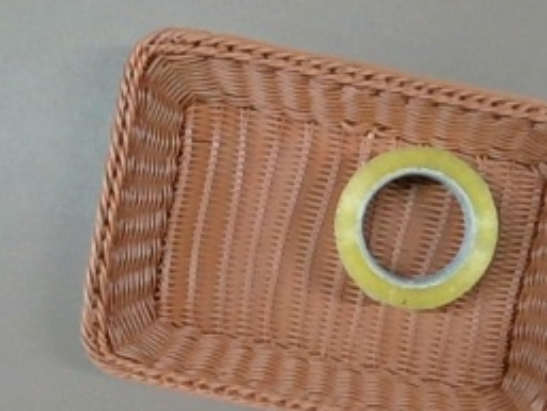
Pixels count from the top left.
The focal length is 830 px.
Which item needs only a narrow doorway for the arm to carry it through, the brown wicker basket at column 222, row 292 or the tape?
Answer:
the tape
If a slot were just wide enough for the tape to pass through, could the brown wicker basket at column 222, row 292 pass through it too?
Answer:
no
